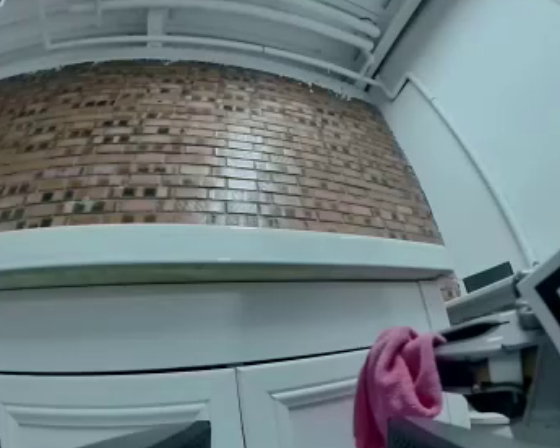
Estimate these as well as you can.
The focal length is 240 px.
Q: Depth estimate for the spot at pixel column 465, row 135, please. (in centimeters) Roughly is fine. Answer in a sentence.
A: It's roughly 116 cm from the lens.
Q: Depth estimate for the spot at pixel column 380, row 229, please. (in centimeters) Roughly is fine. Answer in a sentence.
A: It's roughly 109 cm from the lens.
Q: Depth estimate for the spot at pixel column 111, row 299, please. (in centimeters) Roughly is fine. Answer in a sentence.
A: It's roughly 22 cm from the lens.
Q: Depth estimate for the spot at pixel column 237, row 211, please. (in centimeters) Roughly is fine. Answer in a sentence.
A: It's roughly 92 cm from the lens.
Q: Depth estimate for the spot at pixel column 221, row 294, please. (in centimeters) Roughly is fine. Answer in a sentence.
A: It's roughly 25 cm from the lens.
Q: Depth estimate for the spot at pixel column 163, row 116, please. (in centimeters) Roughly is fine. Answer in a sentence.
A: It's roughly 112 cm from the lens.
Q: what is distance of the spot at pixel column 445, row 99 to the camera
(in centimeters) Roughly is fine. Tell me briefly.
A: Roughly 129 cm from the viewpoint.
